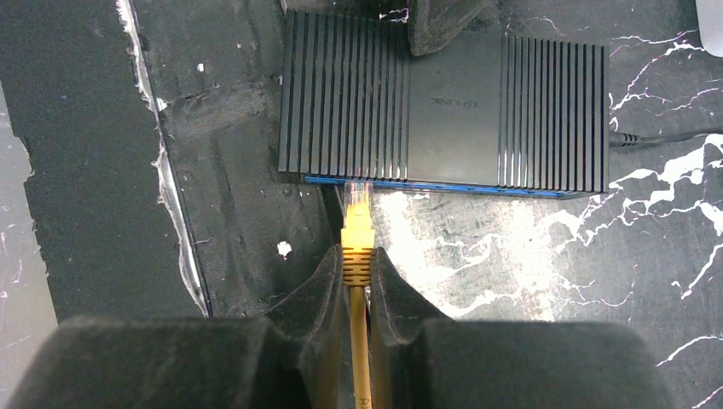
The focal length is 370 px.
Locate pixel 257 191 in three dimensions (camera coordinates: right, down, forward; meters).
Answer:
(-0.047, -0.008, 0.166)

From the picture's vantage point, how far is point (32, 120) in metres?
0.152

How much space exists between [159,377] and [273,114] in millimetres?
151

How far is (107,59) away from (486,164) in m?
0.168

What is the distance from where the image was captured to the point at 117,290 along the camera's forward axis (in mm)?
152

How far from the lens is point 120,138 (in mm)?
156

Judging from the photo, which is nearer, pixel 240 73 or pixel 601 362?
pixel 601 362

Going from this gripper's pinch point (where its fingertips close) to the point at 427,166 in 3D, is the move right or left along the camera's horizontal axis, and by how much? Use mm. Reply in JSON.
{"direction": "right", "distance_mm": 34}

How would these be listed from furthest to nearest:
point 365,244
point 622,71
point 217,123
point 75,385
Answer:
point 622,71, point 217,123, point 365,244, point 75,385

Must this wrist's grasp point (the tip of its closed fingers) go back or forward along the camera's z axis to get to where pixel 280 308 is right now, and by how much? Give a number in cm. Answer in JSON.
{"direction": "back", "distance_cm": 6.3}

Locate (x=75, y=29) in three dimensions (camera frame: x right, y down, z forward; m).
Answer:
(-0.123, -0.077, 0.156)

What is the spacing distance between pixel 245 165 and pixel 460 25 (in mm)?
106

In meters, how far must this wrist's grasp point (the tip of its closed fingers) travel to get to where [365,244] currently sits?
0.012

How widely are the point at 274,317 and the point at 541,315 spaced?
0.147 metres

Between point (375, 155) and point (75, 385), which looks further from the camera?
point (375, 155)

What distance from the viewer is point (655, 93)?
194mm

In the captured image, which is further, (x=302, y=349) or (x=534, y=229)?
(x=534, y=229)

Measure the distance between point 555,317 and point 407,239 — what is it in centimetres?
8.3

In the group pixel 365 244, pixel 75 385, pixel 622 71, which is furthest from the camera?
pixel 622 71

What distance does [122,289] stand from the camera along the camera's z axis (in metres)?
0.153

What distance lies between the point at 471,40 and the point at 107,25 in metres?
0.157

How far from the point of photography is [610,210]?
0.610ft

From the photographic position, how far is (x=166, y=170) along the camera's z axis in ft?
0.520

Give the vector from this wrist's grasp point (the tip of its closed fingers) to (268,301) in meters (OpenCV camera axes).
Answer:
(-0.033, 0.023, 0.014)

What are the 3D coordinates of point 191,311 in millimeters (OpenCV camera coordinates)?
(-72, 44, 155)

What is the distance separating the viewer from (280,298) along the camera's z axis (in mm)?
164

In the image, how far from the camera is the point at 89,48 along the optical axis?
0.157 metres
